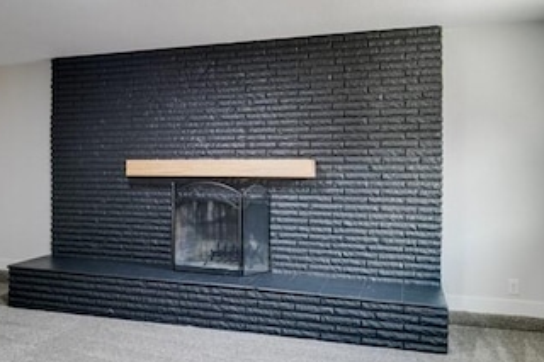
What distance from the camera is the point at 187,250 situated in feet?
14.4

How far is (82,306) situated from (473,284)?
3199 mm

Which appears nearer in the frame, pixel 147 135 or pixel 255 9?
pixel 255 9

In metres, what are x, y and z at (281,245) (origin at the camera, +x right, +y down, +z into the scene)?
(0.07, 0.55, 4.22)

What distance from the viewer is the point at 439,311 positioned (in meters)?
3.35

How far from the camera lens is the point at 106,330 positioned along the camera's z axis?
3692mm

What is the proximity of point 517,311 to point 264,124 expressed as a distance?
2.46 meters

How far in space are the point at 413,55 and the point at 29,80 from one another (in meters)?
3.85

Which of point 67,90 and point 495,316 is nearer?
point 495,316

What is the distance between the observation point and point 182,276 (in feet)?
13.5

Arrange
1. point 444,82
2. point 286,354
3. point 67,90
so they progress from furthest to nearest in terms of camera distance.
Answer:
point 67,90, point 444,82, point 286,354

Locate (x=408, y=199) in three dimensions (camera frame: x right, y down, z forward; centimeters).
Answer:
(108, 14, 399)

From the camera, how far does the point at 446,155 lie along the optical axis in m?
3.98

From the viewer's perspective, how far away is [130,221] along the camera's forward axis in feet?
15.1

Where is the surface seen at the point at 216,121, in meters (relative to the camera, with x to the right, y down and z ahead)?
(-0.51, -0.54, 4.37)

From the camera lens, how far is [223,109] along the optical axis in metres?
4.35

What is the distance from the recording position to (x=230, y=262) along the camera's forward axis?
4241mm

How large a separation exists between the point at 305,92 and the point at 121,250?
228cm

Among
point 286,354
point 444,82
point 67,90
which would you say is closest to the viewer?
point 286,354

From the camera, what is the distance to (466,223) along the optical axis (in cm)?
398

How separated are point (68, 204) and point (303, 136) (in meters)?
2.47

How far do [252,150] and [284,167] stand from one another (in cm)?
39
